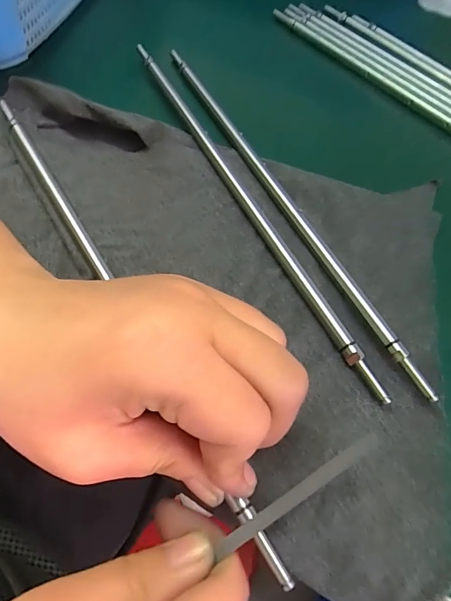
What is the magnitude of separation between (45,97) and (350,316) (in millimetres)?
217

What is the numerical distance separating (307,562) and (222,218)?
158 mm

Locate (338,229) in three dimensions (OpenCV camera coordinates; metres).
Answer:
(0.060, -0.037, 0.205)

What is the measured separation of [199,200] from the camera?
21.2 cm

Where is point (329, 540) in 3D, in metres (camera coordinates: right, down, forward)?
(0.036, 0.083, 0.135)

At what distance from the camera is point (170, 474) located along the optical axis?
0.14m

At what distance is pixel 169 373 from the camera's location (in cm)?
10.3

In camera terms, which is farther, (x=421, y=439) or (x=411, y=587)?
(x=421, y=439)

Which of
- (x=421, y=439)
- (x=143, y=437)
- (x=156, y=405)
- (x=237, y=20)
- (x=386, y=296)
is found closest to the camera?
(x=156, y=405)

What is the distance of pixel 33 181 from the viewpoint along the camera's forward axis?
0.690 feet

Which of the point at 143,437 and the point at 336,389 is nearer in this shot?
the point at 143,437

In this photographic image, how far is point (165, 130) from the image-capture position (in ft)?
0.74

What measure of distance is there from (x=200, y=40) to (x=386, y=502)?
0.52 meters

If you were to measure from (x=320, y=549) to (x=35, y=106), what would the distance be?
278mm

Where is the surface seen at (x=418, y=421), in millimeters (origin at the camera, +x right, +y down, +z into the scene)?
(77, 49, 156)

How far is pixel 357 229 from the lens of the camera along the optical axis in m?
0.20

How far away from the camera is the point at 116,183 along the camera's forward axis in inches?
8.59

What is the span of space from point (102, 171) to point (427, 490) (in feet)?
0.72

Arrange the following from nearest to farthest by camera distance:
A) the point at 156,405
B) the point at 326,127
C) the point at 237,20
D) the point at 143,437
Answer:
the point at 156,405, the point at 143,437, the point at 237,20, the point at 326,127

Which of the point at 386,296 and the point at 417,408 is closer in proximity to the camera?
the point at 417,408

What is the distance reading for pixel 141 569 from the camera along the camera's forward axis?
0.412 ft

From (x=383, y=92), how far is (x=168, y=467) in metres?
0.28

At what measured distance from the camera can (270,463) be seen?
0.479ft
